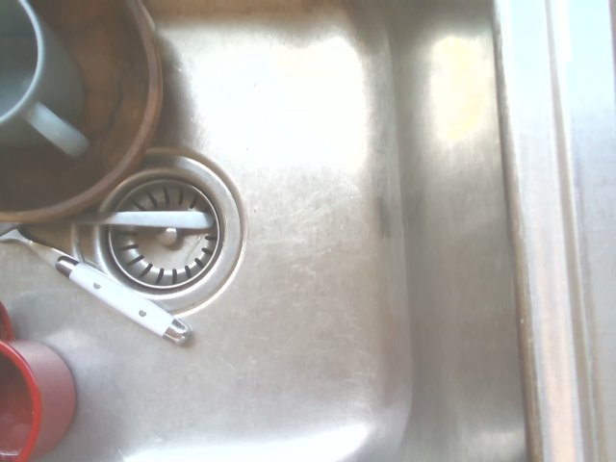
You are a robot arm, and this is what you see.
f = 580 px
Prompt: What's the range from the camera to the brown bowl at (115, 126)? (in cm)
Response: 39.5 centimeters

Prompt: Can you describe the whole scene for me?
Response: A brushed metal sink fills most of the view, with bright light reflecting off its surface. On the left, a grey mug sits in a brown bowl, and a white-handled utensil and another metal piece lie by the round slotted drain. Something red and cup-like is at the lower left, while the right side of the basin is empty.

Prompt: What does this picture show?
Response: It shows a metal sink seen from above, with some dishes and cutlery on its left side.

Prompt: Estimate the true distance between the brown bowl at (115, 126) and the spot at (233, 157). (in cm)
Response: 8.0 centimeters

Prompt: How far away from the viewer does the spot at (114, 369) sit? (in cm)
Response: 39.5 centimeters

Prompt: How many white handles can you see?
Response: There is one white handle.

Prompt: distance camera the spot at (260, 308)
(in cm)
Response: 39.7 centimeters

